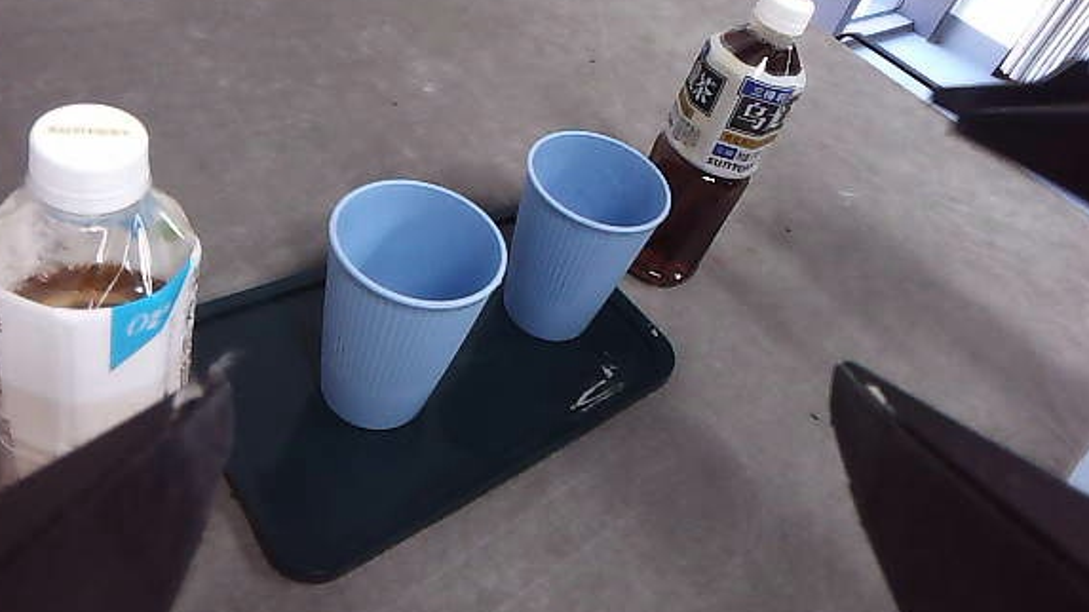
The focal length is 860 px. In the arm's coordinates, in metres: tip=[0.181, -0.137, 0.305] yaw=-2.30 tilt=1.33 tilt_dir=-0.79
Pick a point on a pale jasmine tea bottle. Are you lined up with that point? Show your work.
Pale jasmine tea bottle: pixel (84, 280)
Going straight down, the gripper lands: below the picture
Error right in the picture ≈ -0.108 m
Error up in the picture ≈ 0.103 m
Picture right, in the arm's axes = (cos(yaw), sin(yaw)) = (cos(-2.30), sin(-2.30)) = (-0.666, -0.746)
Picture up, in the arm's axes = (-sin(yaw), cos(yaw)) = (0.746, -0.666)
Move = error right * picture right + error up * picture up = -0.108 * (-0.666, -0.746) + 0.103 * (0.746, -0.666) = (0.149, 0.012) m
Target = tip + move = (0.181, -0.137) + (0.149, 0.012) = (0.330, -0.125) m
Distance to move = sqrt(0.149^2 + 0.012^2) = 0.149 m
Lined up (within 0.02 m)? 0.149 >= 0.02, so no
